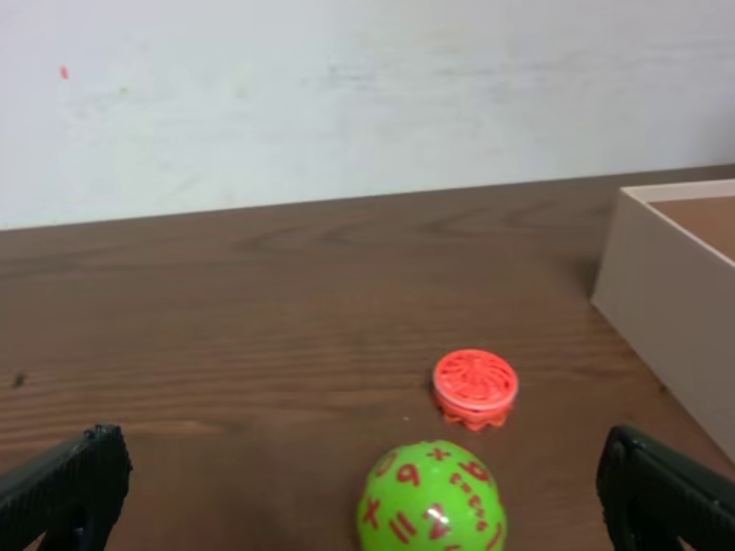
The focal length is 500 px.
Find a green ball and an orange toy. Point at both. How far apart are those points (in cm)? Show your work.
Green ball: at (431, 507), depth ≈ 19.9 cm
Orange toy: at (475, 380), depth ≈ 31.3 cm
Gap across the image ≈ 5.3 cm
Depth gap = 31.3 - 19.9 = 11.4 cm
Straight-line distance = √(gap across the image² + depth gap²) = √(5.3² + 11.4²) = 12.6 cm
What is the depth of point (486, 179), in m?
0.618
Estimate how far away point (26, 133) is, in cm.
52.1
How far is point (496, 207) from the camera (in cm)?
57.7
